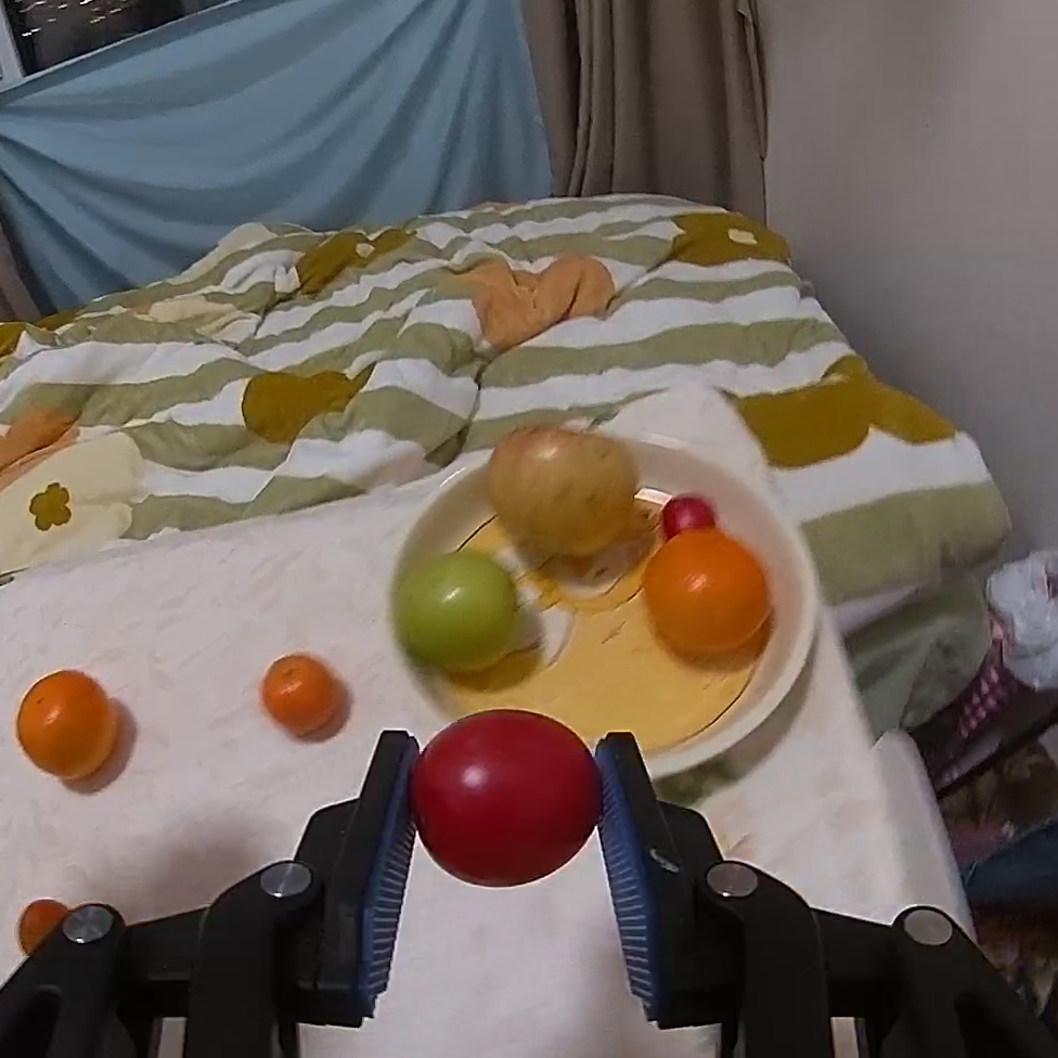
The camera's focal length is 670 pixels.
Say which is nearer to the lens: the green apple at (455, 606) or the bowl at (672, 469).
The green apple is the nearer one.
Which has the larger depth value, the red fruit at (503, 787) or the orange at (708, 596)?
The orange sits farther back.
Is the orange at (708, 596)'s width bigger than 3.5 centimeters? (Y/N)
Y.
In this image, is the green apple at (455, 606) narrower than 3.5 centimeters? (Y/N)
N.
